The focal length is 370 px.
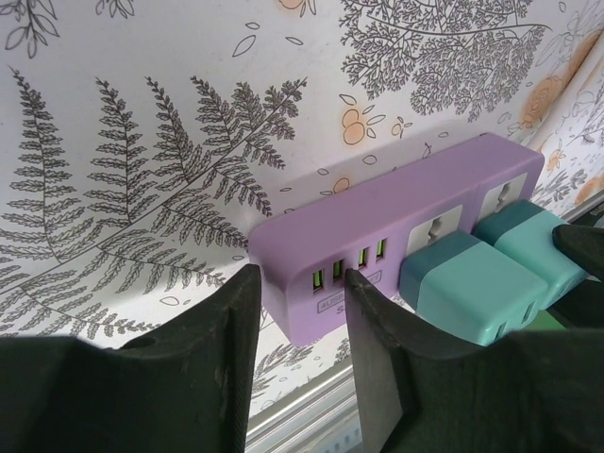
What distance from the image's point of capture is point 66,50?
9.1 centimetres

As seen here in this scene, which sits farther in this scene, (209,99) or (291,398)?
(291,398)

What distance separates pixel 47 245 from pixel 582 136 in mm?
343

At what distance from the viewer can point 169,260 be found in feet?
0.455

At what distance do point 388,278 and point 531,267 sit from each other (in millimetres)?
64

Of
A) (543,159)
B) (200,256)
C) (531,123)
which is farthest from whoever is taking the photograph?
(531,123)

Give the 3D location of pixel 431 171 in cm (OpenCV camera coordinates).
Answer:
(6.3, -2.6, 17.4)

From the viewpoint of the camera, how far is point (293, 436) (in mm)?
276

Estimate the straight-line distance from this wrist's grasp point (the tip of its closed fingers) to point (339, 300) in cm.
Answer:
2.0

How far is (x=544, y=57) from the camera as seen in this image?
200 millimetres

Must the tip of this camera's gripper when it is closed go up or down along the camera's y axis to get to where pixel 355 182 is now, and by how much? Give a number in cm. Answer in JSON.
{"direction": "up", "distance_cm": 3.9}

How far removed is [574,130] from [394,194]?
196mm

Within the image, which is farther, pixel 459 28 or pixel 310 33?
pixel 459 28

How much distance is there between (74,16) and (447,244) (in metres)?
0.157

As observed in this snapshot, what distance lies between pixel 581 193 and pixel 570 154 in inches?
3.16

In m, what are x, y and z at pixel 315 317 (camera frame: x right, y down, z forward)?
(0.007, 0.037, 0.150)

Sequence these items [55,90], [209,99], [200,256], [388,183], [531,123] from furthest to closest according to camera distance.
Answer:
[531,123], [388,183], [200,256], [209,99], [55,90]

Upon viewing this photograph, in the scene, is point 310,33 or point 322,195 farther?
point 322,195

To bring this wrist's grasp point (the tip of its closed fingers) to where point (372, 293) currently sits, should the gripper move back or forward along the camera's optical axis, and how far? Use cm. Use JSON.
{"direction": "back", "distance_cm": 4.0}

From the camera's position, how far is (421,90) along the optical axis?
163 mm

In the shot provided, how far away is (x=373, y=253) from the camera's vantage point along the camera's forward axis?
0.150 m

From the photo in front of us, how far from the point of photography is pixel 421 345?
7.0cm

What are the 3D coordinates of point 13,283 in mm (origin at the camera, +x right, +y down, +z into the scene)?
(-88, 17, 113)

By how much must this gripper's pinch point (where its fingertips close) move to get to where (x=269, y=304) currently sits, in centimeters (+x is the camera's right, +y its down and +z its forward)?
(-1.3, 1.3, 0.4)

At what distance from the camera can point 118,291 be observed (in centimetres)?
13.4

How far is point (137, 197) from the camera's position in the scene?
120 mm

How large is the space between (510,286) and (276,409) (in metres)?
0.167
